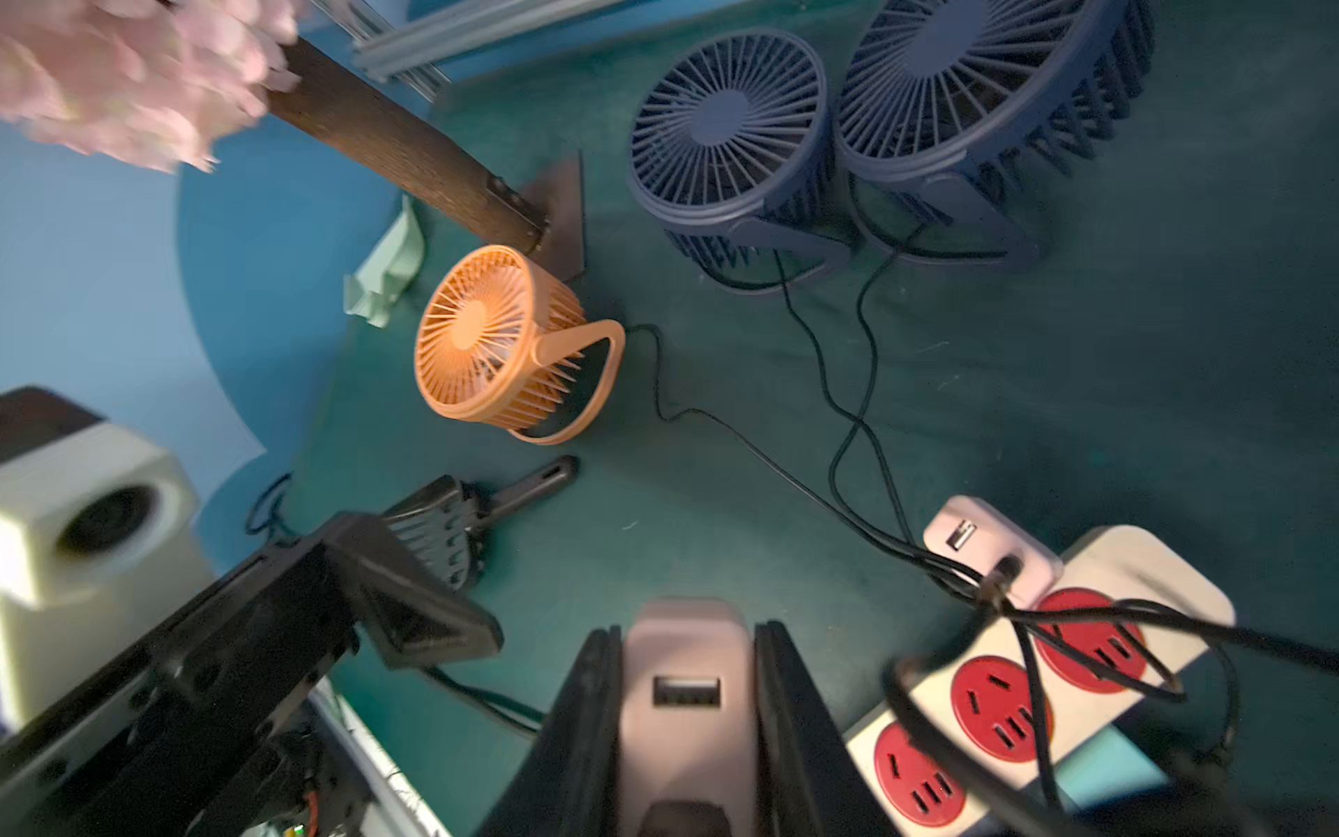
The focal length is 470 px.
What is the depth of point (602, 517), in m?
0.37
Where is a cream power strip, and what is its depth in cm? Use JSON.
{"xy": [1123, 565], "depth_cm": 20.4}
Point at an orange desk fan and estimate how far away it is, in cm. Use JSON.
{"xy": [504, 329], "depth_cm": 34.6}
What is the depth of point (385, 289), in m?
0.62
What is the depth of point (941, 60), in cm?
23.1
